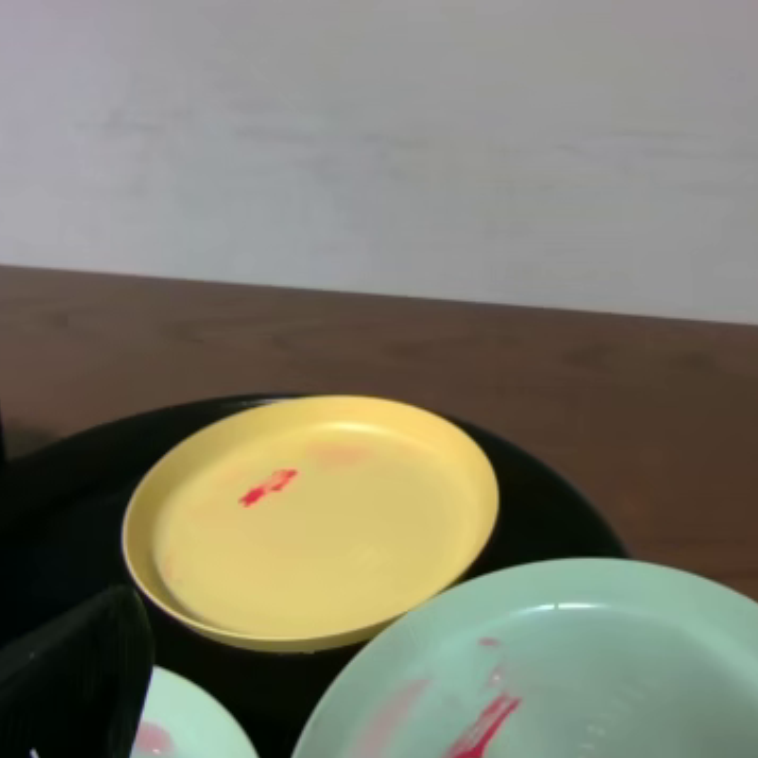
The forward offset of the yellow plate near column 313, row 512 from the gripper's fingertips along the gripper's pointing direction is 23.2 cm.
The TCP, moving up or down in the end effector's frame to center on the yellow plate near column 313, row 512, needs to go 14.6 cm down.
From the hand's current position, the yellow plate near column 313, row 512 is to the left.
